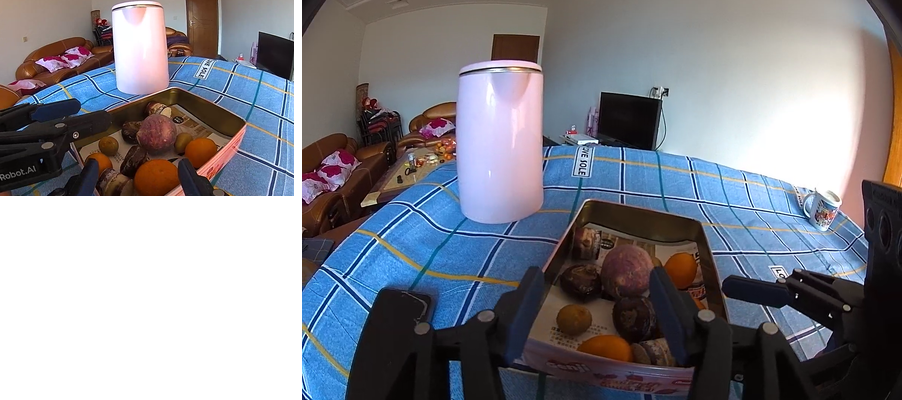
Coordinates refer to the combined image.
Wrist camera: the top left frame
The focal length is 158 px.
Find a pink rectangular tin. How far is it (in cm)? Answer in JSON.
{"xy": [220, 162], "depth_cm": 15.3}
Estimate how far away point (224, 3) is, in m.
2.587
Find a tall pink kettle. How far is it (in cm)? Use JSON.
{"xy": [140, 46], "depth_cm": 31.2}
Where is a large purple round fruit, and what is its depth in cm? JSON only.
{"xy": [156, 135], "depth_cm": 18.2}
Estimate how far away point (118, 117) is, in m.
0.239
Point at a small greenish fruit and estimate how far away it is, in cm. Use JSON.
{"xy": [108, 145], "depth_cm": 20.3}
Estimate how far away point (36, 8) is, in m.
1.964
